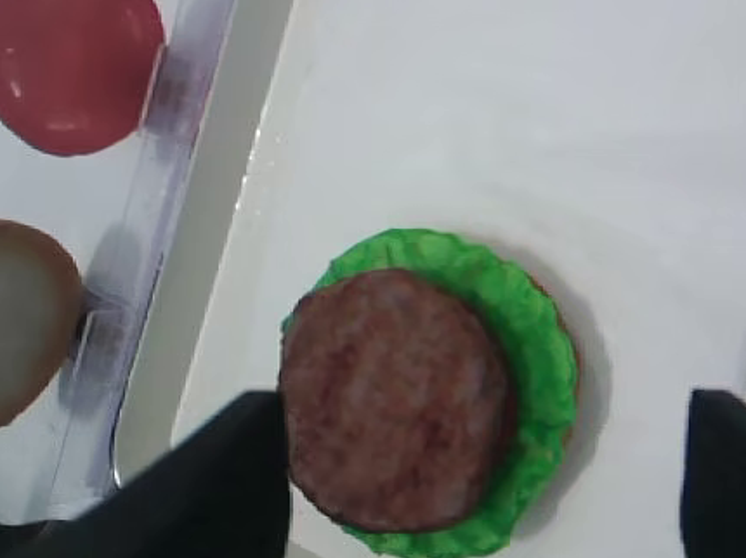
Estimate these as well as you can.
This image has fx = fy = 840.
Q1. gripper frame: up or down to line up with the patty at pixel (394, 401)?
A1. down

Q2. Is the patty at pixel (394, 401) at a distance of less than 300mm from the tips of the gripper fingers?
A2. yes

